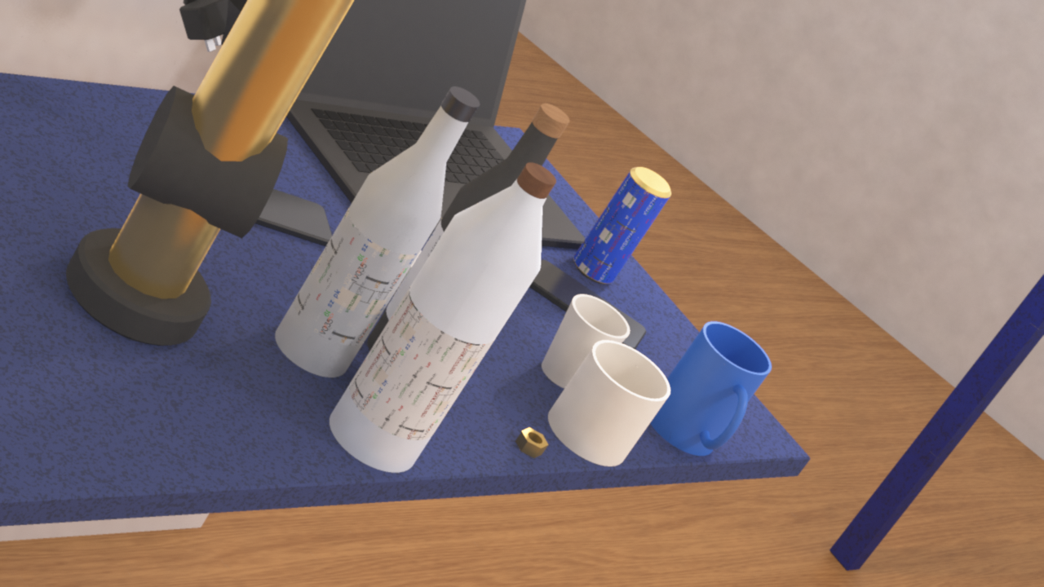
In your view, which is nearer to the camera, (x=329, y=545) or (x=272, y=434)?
(x=272, y=434)

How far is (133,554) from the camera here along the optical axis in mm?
3133

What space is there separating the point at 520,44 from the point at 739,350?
9.859ft

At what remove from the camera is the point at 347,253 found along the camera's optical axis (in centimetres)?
208.6

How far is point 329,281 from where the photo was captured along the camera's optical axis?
6.893 feet

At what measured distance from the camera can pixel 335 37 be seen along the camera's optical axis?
2.562 meters

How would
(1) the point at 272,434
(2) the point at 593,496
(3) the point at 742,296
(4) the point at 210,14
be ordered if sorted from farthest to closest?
(3) the point at 742,296, (2) the point at 593,496, (4) the point at 210,14, (1) the point at 272,434

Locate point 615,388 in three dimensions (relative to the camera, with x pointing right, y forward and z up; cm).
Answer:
(9.1, 223.8, -9.2)

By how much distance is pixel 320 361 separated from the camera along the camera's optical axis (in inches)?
84.00

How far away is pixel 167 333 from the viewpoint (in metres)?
2.033

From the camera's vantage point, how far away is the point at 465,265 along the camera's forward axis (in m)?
1.970

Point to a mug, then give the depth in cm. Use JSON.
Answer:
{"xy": [608, 403], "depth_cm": 224.5}

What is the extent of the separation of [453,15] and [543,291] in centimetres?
37.4

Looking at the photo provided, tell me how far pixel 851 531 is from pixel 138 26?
6.663 feet

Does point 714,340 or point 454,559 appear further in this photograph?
point 454,559

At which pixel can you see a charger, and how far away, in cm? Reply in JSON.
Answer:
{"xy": [205, 21], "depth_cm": 233.1}

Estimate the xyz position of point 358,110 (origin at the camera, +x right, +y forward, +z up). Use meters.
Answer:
(-0.185, 2.612, 0.207)

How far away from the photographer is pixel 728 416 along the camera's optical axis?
237.9cm

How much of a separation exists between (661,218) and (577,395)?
8.954 ft
